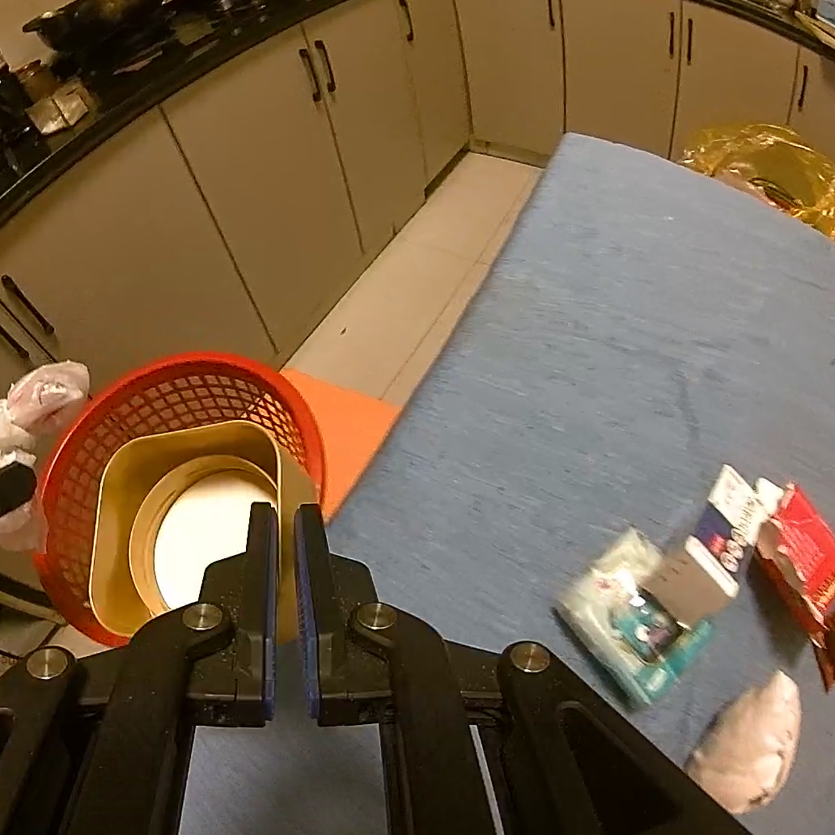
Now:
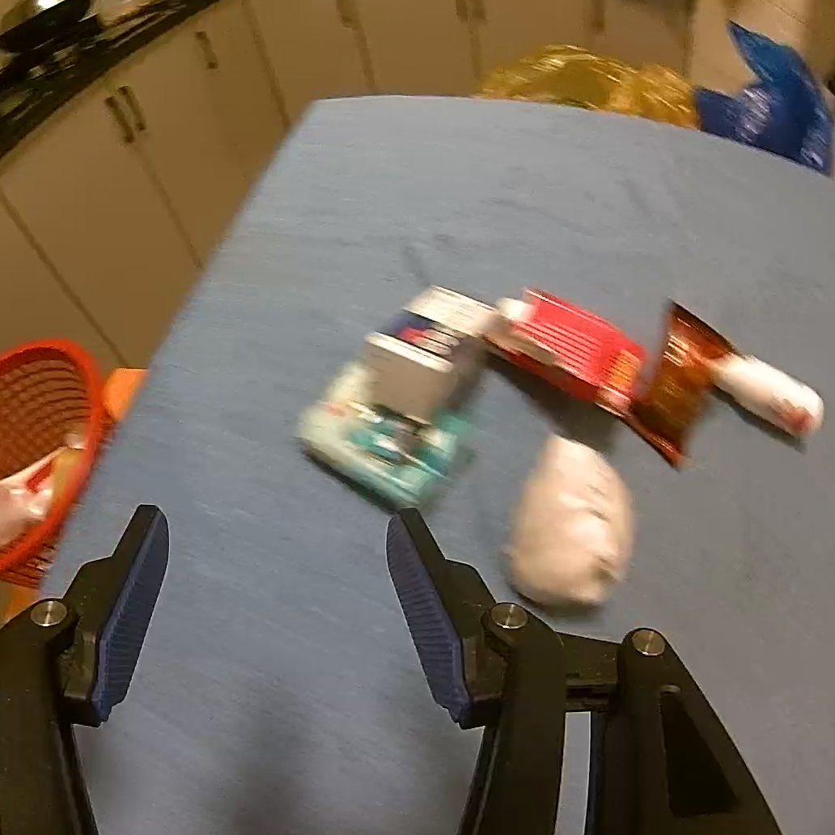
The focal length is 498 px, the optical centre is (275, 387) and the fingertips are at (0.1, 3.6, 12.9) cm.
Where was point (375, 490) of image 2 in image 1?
[617, 680]
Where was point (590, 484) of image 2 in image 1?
[787, 727]
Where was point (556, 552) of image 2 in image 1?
[738, 776]
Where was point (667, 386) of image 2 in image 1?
out of view
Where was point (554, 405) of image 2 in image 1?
[771, 613]
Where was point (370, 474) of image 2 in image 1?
[620, 665]
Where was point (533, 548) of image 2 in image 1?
[724, 767]
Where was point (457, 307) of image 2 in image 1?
[744, 502]
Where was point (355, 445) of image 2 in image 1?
[615, 630]
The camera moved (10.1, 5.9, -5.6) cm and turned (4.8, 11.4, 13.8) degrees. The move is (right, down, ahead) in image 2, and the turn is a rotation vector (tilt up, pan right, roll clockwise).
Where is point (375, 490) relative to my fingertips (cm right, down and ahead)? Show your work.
Match in image 1: (617, 680)
Lens distortion: too large to triangulate
Estimated depth ≈ 23.6 cm
Right of the camera ≈ 4.9 cm
Down from the camera ≈ 5.0 cm
From the fingertips = (right, down, depth) - fingertips = (4.9, 5.0, 23.6) - (0.1, 3.6, 12.9) = (4.8, 1.4, 10.7) cm
Between the fingers? no
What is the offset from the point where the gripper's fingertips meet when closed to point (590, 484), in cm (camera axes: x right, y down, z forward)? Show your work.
Match in image 1: (787, 727)
Lens distortion: too large to triangulate
Estimated depth ≈ 17.2 cm
Right of the camera ≈ 13.0 cm
Down from the camera ≈ 4.0 cm
From the fingertips = (right, down, depth) - fingertips = (13.0, 4.0, 17.2) - (0.1, 3.6, 12.9) = (12.9, 0.4, 4.3) cm
Between the fingers? no
